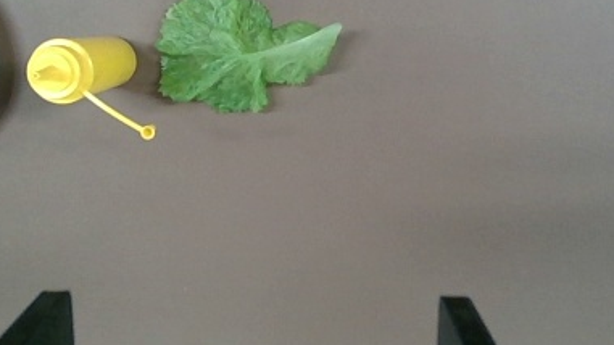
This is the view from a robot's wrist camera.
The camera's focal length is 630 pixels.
Hey, is the hand aimed at the green lettuce leaf to within about 3.3 centimetres?
A: No
B: Yes

A

Let me know the depth of the green lettuce leaf.
A: 29.8 centimetres
B: 56.8 centimetres

B

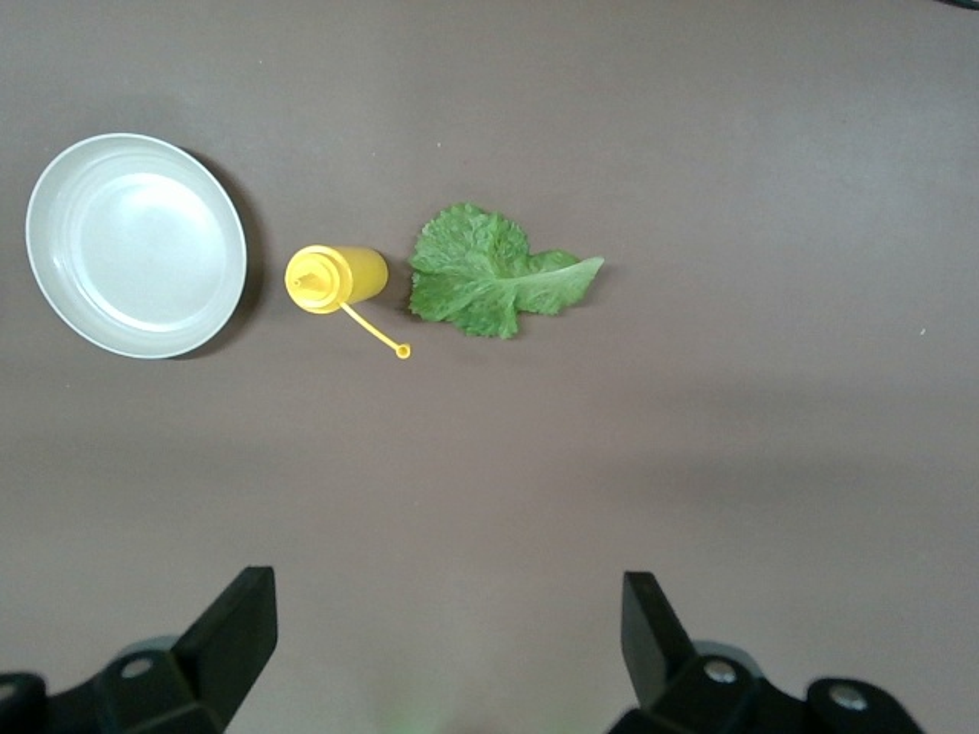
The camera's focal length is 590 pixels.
Let me know the depth of the yellow squeeze bottle.
A: 40.1 centimetres
B: 26.2 centimetres
C: 61.3 centimetres

A

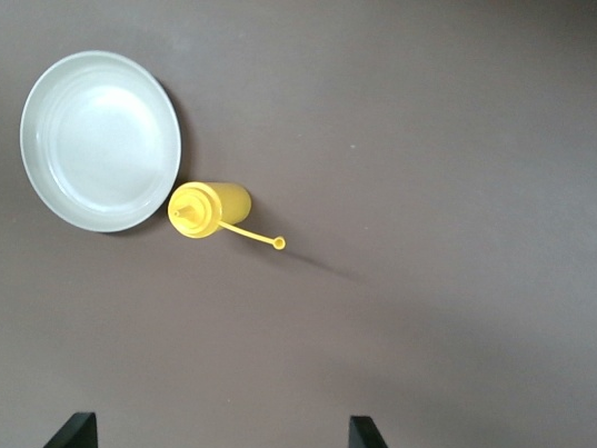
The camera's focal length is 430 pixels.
Let me know the depth of the yellow squeeze bottle.
A: 24.3 centimetres
B: 35.2 centimetres
C: 51.2 centimetres
D: 16.7 centimetres

B

